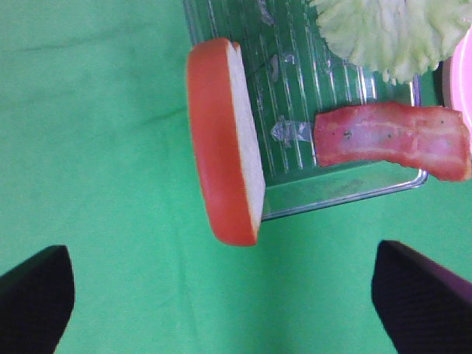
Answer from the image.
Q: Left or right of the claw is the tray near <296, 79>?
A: right
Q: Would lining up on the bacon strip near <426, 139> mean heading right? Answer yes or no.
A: yes
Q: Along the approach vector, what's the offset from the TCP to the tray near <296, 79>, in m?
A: 0.189
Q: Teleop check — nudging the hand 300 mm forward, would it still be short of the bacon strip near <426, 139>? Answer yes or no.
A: no
